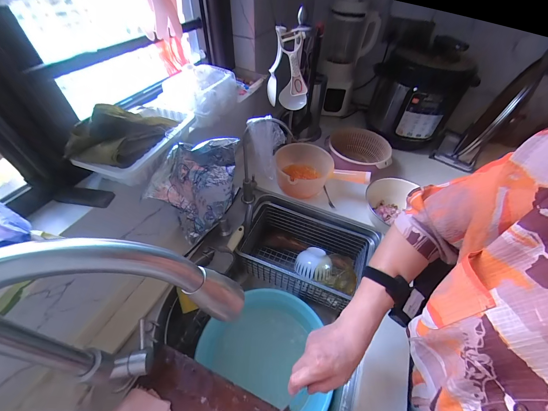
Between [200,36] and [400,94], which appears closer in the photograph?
[200,36]

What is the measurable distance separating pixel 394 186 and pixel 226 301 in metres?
0.63

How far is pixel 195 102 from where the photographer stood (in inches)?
20.41

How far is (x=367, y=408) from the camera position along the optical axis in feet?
1.40

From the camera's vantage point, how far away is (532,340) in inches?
7.13

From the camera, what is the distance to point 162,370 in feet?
1.50

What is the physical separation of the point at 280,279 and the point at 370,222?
0.32 m

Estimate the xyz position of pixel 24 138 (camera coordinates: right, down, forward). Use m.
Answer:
(-0.357, -0.095, 0.336)

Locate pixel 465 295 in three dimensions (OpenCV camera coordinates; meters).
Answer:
(0.196, 0.092, 0.240)

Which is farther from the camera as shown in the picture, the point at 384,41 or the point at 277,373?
the point at 384,41

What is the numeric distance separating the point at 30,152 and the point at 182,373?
18.07 inches

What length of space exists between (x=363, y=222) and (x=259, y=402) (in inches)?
19.84

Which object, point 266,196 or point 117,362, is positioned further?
point 266,196

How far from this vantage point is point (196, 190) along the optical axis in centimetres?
54.9

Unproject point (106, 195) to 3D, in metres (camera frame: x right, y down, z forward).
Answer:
(-0.291, -0.017, 0.409)

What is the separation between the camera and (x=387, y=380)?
44.7 cm

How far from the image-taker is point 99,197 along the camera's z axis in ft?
1.33

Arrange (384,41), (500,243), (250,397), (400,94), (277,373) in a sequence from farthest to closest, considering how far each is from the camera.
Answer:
(384,41)
(400,94)
(277,373)
(250,397)
(500,243)

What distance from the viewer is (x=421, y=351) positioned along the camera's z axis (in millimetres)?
310

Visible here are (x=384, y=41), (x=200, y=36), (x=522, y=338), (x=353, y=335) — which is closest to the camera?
(x=522, y=338)

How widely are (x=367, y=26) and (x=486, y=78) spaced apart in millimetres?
471

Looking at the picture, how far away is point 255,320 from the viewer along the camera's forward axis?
2.123 feet

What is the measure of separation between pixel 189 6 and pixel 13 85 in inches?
19.53
